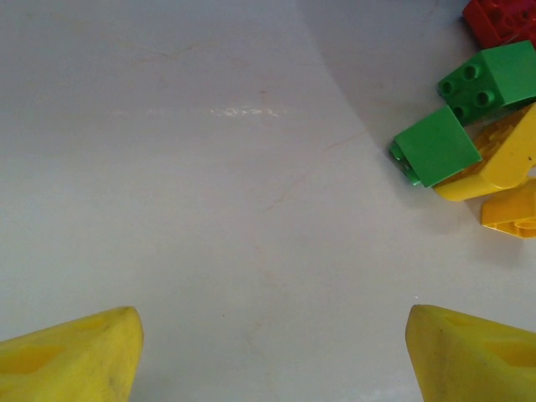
### Tell me the width of the green brick near [434, 150] in the real world.
~0.035 meters

### What depth would a depth sensor at the camera report for the curved yellow lego near [505, 144]?
~0.162 meters

